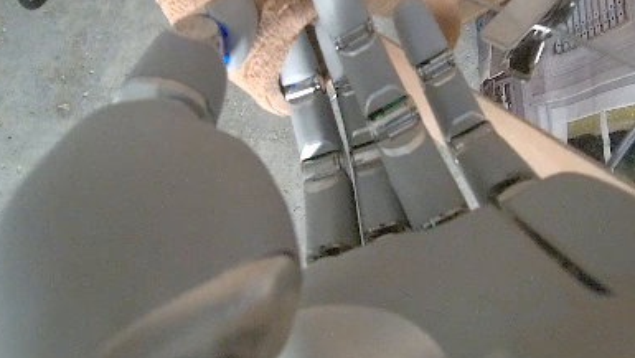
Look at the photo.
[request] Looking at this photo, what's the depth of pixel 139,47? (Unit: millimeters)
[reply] Around 730 millimeters.
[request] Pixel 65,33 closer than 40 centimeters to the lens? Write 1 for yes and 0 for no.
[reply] 0
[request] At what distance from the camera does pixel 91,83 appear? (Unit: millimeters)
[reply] Around 708 millimeters.
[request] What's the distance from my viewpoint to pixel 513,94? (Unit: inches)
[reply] Around 28.9 inches.
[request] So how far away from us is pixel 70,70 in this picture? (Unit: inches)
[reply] Around 27.5 inches.
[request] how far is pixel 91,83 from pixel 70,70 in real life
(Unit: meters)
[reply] Around 0.041 meters.
